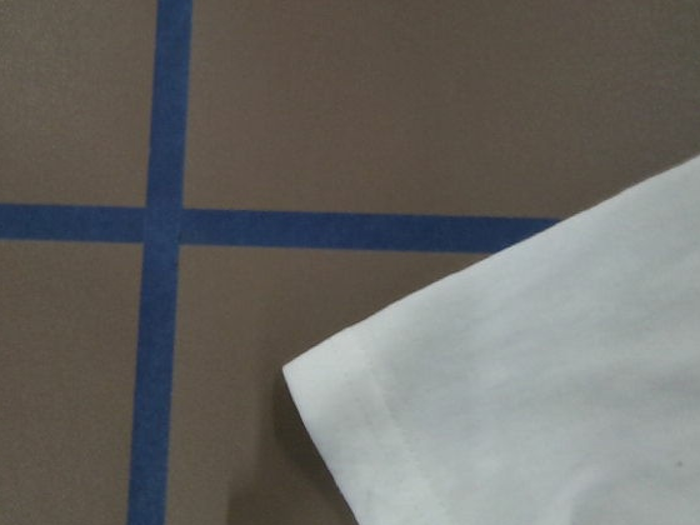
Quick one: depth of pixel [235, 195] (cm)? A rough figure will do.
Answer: approximately 16 centimetres
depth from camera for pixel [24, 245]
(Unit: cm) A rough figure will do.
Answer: approximately 15 centimetres
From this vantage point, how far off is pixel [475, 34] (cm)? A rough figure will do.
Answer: approximately 16 centimetres
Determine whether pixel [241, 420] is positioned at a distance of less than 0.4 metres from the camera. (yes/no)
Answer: yes
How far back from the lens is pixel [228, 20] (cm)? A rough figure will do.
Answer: approximately 16 centimetres
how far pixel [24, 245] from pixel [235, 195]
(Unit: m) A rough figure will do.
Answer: approximately 0.06 metres
